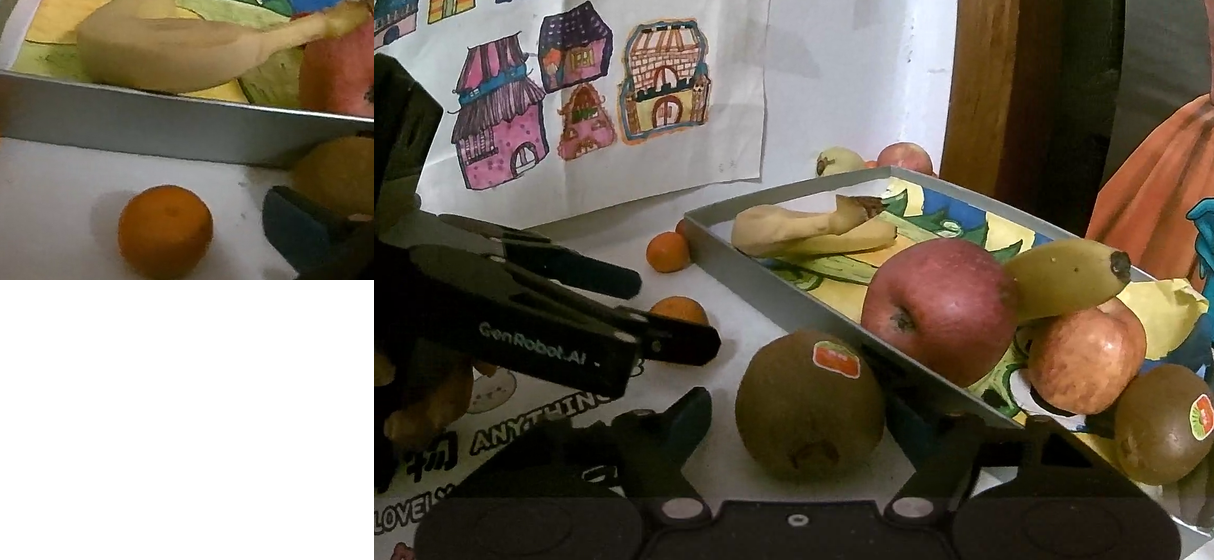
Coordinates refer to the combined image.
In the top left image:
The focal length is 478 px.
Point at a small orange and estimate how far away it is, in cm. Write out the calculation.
Pixel: (164, 231)
Endpoints: (133, 270), (194, 193)
Span in the image = sqrt((194 - 133)^2 + (270 - 193)^2) = 98 px
Real span: about 3.4 cm
Depth = focal length * real span / span in the image = 478 * 3.4 / 98 = 16.6 cm
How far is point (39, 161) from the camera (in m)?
0.20
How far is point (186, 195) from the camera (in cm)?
16.2
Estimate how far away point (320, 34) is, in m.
0.18
